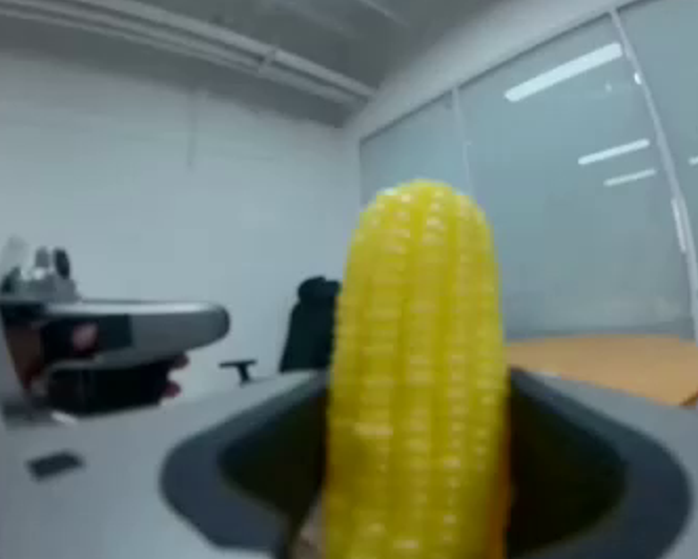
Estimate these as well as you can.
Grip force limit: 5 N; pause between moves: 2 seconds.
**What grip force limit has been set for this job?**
The grip force limit is 5 N.

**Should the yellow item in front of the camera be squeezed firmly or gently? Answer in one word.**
Gently

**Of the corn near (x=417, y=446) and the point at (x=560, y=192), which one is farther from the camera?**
The point at (x=560, y=192) lies farther out.

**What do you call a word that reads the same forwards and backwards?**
A palindrome

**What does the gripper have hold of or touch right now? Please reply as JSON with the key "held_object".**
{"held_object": "yellow corn cob"}

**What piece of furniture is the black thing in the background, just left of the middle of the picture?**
An office chair

